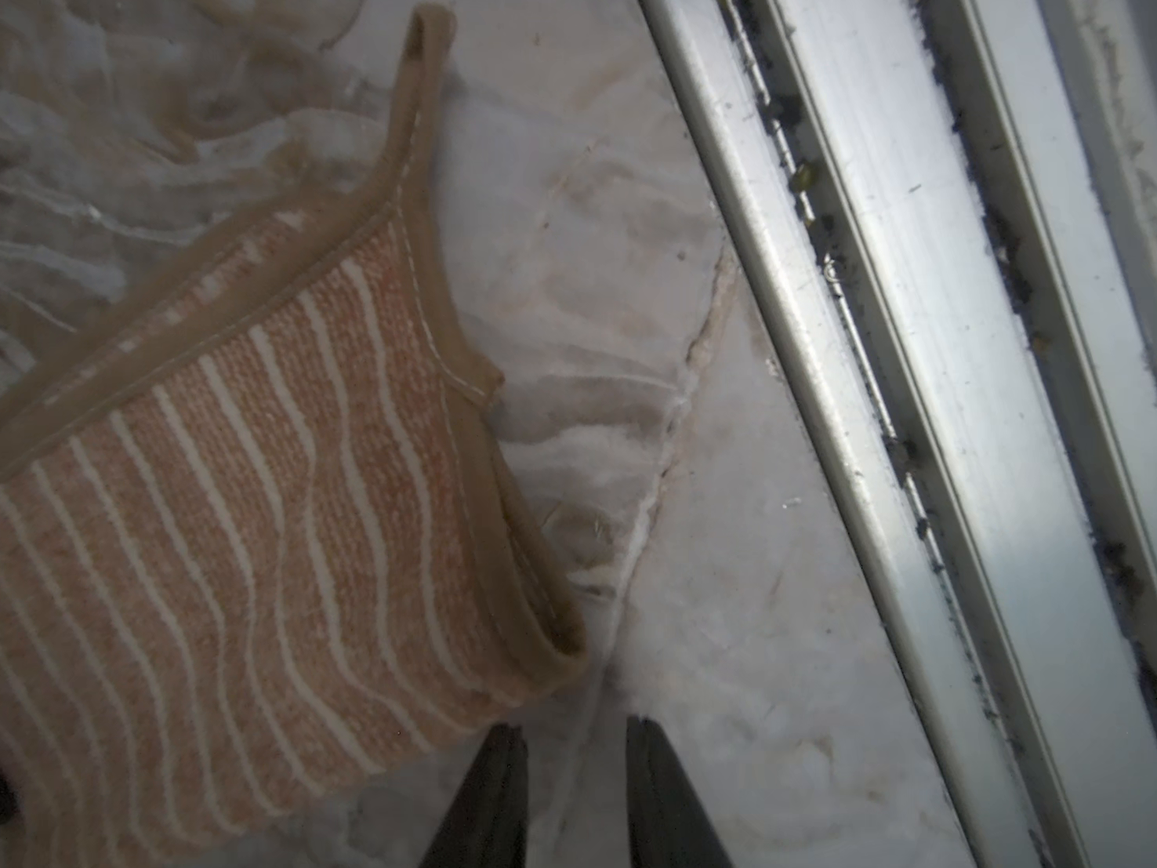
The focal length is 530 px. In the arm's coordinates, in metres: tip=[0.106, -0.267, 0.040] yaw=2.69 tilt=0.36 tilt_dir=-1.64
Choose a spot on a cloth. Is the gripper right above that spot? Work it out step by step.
Cloth: pixel (209, 586)
Where the gripper would land: (599, 656)
Offset right in the image ≈ -0.095 m
Offset up in the image ≈ 0.013 m
Image right, in the arm's axes = (cos(yaw), sin(yaw)) = (cos(2.69), sin(2.69)) = (-0.900, 0.436)
Image up, in the arm's axes = (-sin(yaw), cos(yaw)) = (-0.436, -0.900)
Move = offset right × image right + offset up × image up = -0.095 × (-0.900, 0.436) + 0.013 × (-0.436, -0.900) = (0.080, -0.053) m
New position = tip + move = (0.106, -0.267) + (0.080, -0.053) = (0.186, -0.320) m
Length of the move = √(0.080² + (-0.053)²) = 0.096 m
Lined up (within 0.02 m)? 0.096 ≥ 0.02, so no
